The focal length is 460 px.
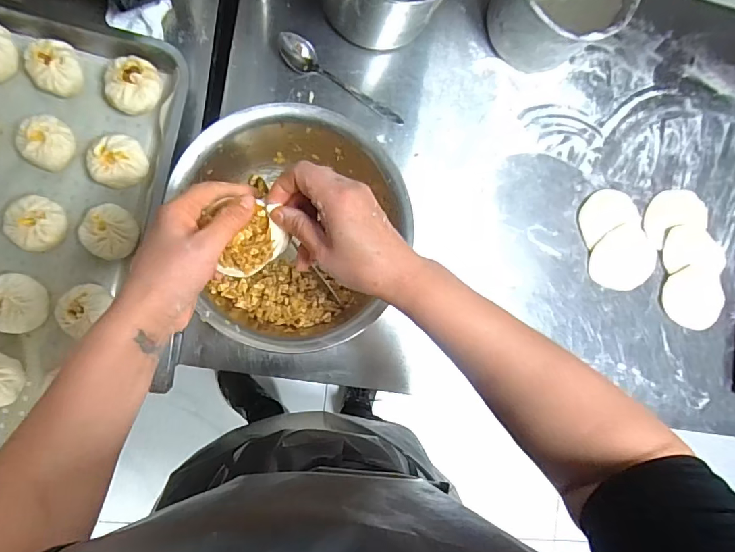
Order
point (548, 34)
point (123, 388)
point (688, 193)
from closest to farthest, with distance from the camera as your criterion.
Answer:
point (123, 388)
point (548, 34)
point (688, 193)

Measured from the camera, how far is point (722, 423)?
2.336 ft

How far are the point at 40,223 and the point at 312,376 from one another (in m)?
0.365

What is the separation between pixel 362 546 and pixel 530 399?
0.176 metres

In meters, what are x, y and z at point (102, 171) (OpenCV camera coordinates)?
(-0.303, -0.119, 0.510)

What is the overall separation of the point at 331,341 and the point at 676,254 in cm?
54.2

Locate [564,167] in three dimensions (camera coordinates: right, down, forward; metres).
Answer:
(0.283, -0.157, 0.695)

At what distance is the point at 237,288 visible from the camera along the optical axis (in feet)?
1.743

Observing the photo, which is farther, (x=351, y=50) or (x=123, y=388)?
(x=351, y=50)

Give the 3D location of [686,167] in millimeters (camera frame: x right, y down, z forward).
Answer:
(480, -163, 738)

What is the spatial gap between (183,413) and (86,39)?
3.262 ft

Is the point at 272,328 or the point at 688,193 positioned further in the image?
the point at 688,193

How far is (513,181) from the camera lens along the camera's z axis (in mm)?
679

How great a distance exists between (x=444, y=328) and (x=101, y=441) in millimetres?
256

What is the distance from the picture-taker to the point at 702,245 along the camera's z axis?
0.729 m

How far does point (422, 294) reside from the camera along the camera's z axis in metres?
0.351

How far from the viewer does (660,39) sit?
73.9cm

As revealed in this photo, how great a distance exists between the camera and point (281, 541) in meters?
0.222

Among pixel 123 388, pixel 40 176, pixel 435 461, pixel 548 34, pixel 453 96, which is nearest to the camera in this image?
pixel 123 388

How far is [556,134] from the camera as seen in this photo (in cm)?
69.5

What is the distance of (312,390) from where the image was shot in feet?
4.468

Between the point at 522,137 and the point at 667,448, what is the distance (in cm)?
48.7
